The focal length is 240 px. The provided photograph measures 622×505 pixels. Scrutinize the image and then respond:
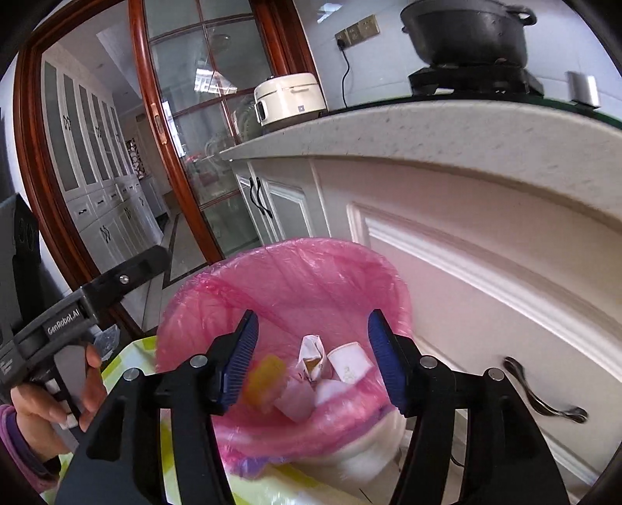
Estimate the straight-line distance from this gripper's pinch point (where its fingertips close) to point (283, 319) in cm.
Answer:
21.9

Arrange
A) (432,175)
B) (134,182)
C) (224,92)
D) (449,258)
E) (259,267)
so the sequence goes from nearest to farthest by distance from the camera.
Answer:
(432,175) < (449,258) < (259,267) < (224,92) < (134,182)

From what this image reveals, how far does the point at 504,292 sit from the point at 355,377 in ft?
0.71

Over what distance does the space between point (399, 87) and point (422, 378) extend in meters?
0.94

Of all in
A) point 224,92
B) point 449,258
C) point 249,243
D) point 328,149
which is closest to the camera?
point 449,258

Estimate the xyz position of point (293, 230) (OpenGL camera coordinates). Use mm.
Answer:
(-48, 66, -588)

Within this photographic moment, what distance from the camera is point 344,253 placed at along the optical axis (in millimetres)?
269

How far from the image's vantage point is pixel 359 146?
18.8 cm

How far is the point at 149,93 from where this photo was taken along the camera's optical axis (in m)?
0.72

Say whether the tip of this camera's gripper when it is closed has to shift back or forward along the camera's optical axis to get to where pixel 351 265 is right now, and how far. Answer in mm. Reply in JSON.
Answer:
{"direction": "forward", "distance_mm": 138}

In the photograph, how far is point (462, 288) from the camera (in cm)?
19.0

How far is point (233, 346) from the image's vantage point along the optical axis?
8.8 centimetres

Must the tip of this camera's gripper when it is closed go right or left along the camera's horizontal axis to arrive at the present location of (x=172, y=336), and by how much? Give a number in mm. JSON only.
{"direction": "left", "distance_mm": 147}

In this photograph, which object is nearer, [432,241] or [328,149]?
[432,241]

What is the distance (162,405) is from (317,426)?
85 millimetres

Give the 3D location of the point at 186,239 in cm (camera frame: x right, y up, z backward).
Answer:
(-156.6, 22.0, -268.0)

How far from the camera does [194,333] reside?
0.789ft

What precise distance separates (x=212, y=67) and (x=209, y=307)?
1239 millimetres

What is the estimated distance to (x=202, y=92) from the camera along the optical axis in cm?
89.2

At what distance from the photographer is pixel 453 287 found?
200 mm

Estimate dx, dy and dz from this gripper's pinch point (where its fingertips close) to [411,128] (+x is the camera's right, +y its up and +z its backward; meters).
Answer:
(0.064, 0.121, -0.003)

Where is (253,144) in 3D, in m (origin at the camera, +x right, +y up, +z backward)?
(-0.124, 0.234, -0.452)

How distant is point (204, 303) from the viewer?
0.26 metres

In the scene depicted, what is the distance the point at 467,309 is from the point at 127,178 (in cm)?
323.4

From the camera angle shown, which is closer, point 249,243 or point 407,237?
point 407,237

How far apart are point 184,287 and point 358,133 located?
0.25 metres
